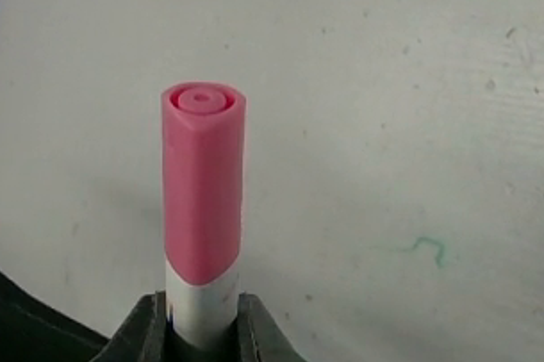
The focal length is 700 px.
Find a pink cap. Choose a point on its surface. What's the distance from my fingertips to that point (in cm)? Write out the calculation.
Where the fingertips would meet: pixel (201, 275), depth ≈ 14.9 cm
Pink cap: pixel (204, 113), depth ≈ 9.7 cm
Ahead = object depth - fingertip depth = 9.7 - 14.9 = -5.2 cm
Right of the fingertips ≈ 0.1 cm
Down from the fingertips ≈ -2.9 cm
Straight-line distance = √(ahead² + right² + down²) = √((-5.2)² + 0.1² + (-2.9)²) = 6.0 cm
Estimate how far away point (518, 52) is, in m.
0.240
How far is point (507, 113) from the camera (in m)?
0.242
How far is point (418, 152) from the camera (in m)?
0.269
